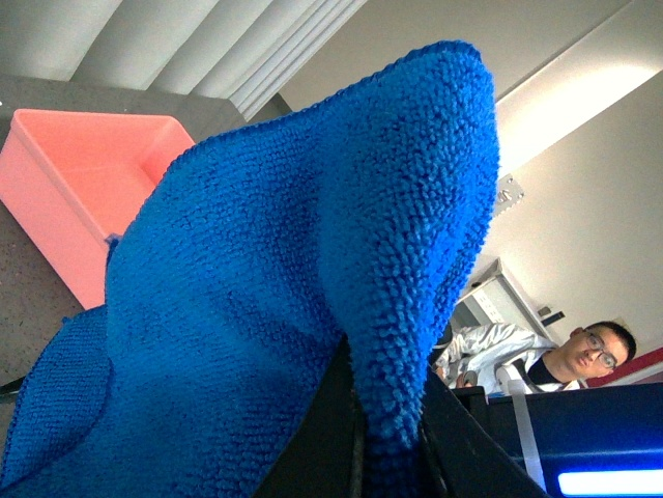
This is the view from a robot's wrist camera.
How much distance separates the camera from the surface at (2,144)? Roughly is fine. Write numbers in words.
nineteen inches

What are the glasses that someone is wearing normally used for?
They are normally used to help a person see more clearly.

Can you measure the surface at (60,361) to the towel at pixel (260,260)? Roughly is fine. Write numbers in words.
four inches

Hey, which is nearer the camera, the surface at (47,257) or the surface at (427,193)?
the surface at (427,193)

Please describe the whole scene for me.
The view is tilted and wide, and a fuzzy blue cloth is bunched up close to the camera, above the dark parts at the bottom edge. Behind it, an open pinkish-orange container sits on a dark grey surface. Pale walls rise in the background, and a person in a light jacket over a dark top is at the right, near a glowing blue-white light.

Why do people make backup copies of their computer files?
So they can get their files back if the originals are lost or damaged.

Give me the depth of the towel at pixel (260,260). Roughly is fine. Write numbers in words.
four inches

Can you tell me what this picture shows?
A blue cloth fills much of a tilted indoor view, with an open pinkish-orange box behind it and a person wearing glasses off to the right.

